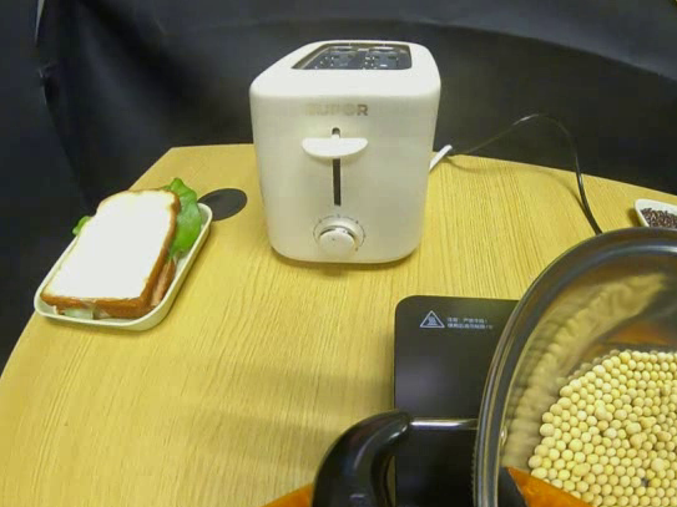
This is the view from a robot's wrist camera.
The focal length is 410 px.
Query: Can you estimate how far the white toaster at (343, 152) is from the surface at (448, 29)? In inches, please. Reply in plain English.
Result: The direct distance between the surface at (448, 29) and the white toaster at (343, 152) works out to 12.9 inches.
Query: What's the camera's distance to the wooden table at (191, 407)? In inches, please. Reply in plain English.
Result: In this image, the depth of the wooden table at (191, 407) is roughly 8.8 inches.
Query: Can you tell how much farther the camera is from the white toaster at (343, 152) than from the black induction cooktop at (450, 355)? In inches, please. Reply in plain English.
Result: Relative to the black induction cooktop at (450, 355), the white toaster at (343, 152) is further back by 1.6 inches.
Query: what is distance of the surface at (147, 219) to the camera
In inches, please. Reply in plain English.
Result: Along the camera's viewing axis, the surface at (147, 219) is 12.0 inches out.
Query: Distance of the surface at (139, 461) from the lens? In inches, please. Reply in plain English.
Result: From the viewpoint of this photo, the surface at (139, 461) is 7.6 inches away.
